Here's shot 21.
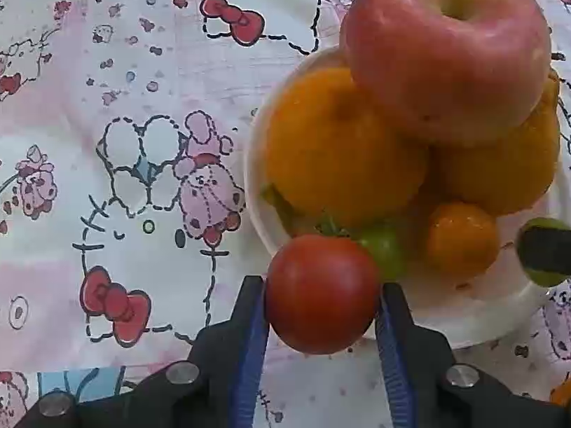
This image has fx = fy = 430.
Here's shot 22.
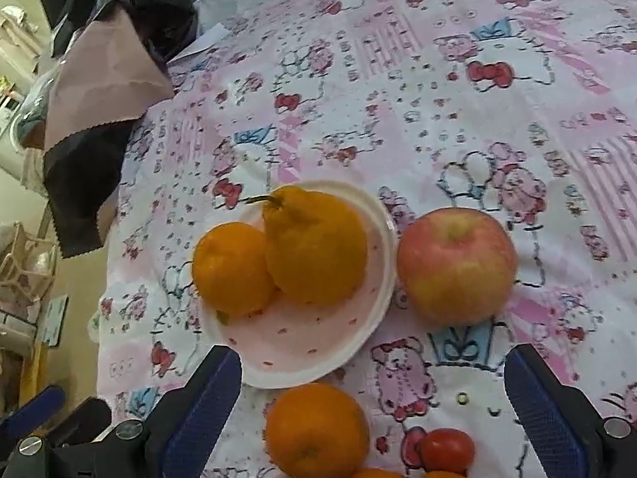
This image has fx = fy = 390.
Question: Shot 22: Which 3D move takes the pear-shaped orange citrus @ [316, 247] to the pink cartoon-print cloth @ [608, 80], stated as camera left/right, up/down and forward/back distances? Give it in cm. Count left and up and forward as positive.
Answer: [-26, 16, 3]

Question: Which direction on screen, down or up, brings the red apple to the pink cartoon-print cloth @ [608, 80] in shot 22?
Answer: up

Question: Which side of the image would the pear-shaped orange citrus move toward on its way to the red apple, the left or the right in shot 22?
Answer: right

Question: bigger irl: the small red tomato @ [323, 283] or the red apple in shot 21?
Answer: red apple

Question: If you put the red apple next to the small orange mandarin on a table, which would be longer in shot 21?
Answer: red apple

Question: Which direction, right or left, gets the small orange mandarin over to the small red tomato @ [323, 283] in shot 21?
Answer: left

